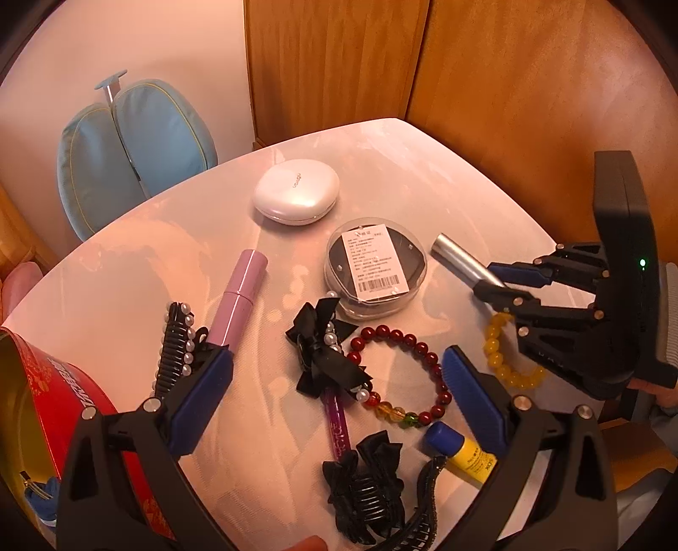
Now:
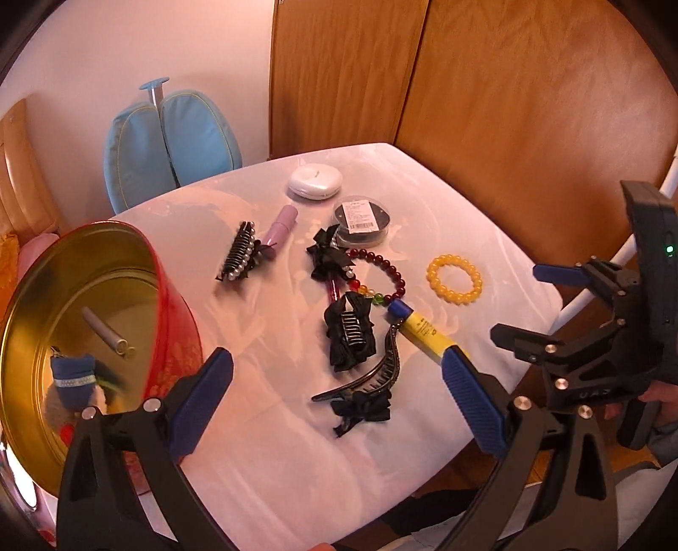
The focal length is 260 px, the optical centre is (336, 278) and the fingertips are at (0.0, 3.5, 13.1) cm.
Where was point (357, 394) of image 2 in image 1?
out of view
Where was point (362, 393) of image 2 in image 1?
out of view
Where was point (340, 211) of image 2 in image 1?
[340, 252]
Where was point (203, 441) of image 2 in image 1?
out of view
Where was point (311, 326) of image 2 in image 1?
[305, 476]
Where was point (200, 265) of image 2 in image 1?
[133, 366]
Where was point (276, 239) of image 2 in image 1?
[228, 336]
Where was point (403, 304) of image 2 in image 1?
[448, 430]
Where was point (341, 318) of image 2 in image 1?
[352, 486]
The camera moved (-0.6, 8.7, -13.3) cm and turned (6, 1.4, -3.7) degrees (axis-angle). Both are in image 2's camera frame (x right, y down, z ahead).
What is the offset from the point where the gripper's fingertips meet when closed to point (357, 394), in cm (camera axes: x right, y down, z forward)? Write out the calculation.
In image 1: out of view, so can't triangulate
Estimated depth ≈ 17.5 cm
Right of the camera ≈ 1.5 cm
Down from the camera ≈ 8.4 cm
From the fingertips = (right, down, depth) - fingertips = (1.5, 8.4, 17.5) - (0.0, 3.5, 13.1) = (1.5, 4.9, 4.4) cm
Would the fingertips close on that exact spot? no
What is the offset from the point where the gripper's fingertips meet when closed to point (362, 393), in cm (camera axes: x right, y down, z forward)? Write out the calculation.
In image 1: out of view, so can't triangulate
Estimated depth ≈ 17.7 cm
Right of the camera ≈ 1.9 cm
Down from the camera ≈ 8.5 cm
From the fingertips = (right, down, depth) - fingertips = (1.9, 8.5, 17.7) - (0.0, 3.5, 13.1) = (1.9, 5.0, 4.6) cm
Would the fingertips close on that exact spot? no
